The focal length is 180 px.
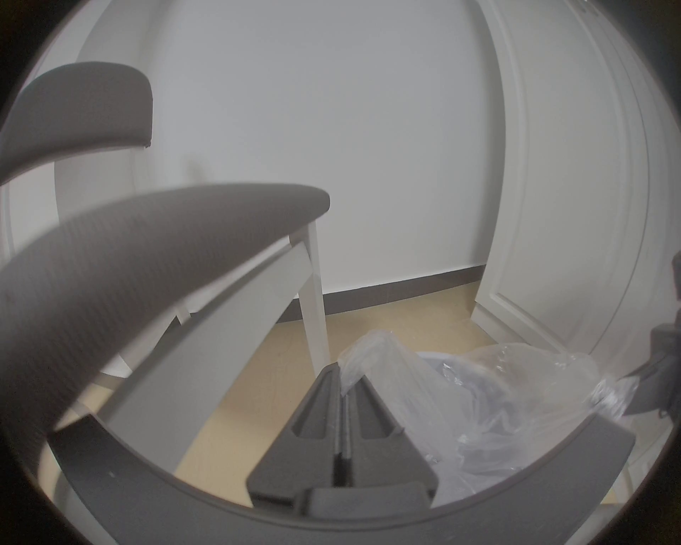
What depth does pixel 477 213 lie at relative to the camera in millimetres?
644

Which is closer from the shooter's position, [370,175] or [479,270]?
[370,175]

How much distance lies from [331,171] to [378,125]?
200 mm

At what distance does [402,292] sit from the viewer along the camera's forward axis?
0.71 m

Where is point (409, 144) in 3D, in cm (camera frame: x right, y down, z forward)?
(20.9, -39.7, 47.7)

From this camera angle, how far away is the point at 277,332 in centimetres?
59.4

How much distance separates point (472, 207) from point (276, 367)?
0.91m

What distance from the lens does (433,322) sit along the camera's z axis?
0.60m

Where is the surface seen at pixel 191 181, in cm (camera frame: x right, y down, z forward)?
(-41.4, -25.1, 38.4)

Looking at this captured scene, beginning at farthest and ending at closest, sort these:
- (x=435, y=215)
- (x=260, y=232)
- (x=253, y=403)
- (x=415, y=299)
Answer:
(x=415, y=299) → (x=435, y=215) → (x=253, y=403) → (x=260, y=232)

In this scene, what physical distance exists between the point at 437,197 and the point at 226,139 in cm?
67.7

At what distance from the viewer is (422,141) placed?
478mm

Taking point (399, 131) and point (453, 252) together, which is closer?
point (399, 131)

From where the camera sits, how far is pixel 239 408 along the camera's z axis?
35.0 centimetres

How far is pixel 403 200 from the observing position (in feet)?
1.82

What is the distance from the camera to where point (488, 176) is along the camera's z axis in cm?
57.9

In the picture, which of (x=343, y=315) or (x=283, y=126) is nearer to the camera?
(x=283, y=126)

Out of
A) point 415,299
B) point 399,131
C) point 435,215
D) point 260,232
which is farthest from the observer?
point 415,299

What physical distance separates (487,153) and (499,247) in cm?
43.5

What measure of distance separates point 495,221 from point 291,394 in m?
1.05

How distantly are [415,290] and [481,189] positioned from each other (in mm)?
511

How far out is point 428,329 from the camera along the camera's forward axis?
1.882 ft

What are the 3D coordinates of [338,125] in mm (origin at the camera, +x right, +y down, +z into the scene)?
(-8, -401, 417)
